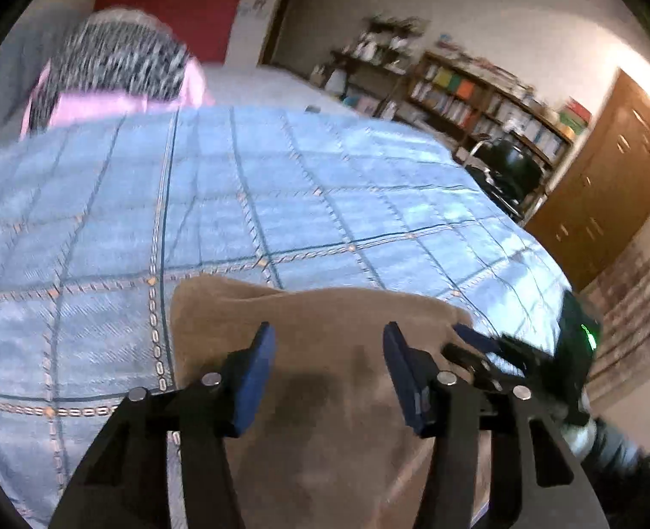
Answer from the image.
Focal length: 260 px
* **camera range to the spot at pixel (x=337, y=162) (millimeters):** 537
* **proximity winner the spot at pixel (x=145, y=198) vs the spot at pixel (x=157, y=150):** spot at pixel (x=145, y=198)
* **the spot at pixel (x=385, y=198) range from camera (millimeters):** 494
* **camera-to-spot at pixel (x=375, y=124) distance (millimeters):** 721
* **the spot at pixel (x=238, y=136) observed depth (millimeters):** 474
